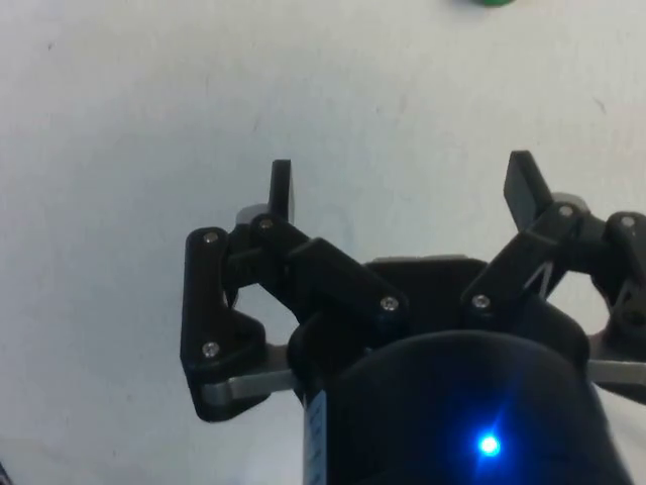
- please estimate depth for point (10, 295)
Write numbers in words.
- Fifty centimetres.
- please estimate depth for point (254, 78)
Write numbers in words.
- Forty centimetres.
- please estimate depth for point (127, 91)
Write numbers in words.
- Forty centimetres.
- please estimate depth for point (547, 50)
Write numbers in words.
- Thirty-nine centimetres.
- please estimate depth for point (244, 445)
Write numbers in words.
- Sixty-two centimetres.
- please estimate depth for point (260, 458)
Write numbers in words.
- Sixty-three centimetres.
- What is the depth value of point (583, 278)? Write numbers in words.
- Forty-nine centimetres.
